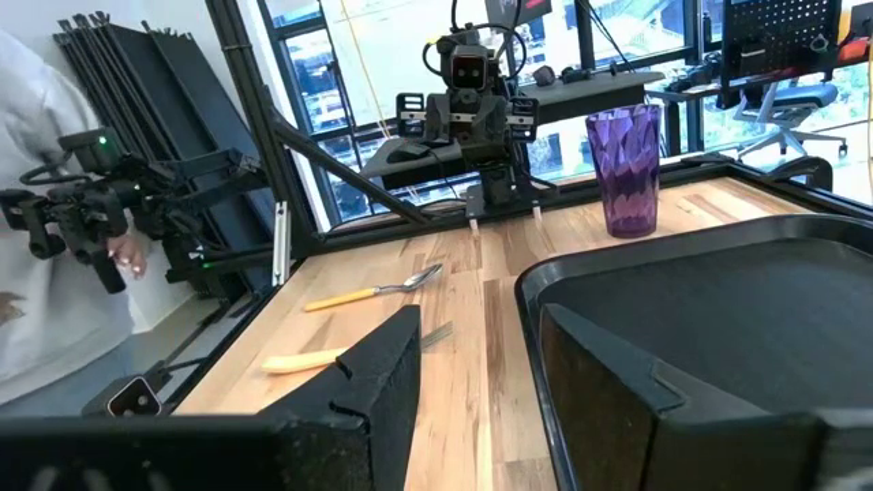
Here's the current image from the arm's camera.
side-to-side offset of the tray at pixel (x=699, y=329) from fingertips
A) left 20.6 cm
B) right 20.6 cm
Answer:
B
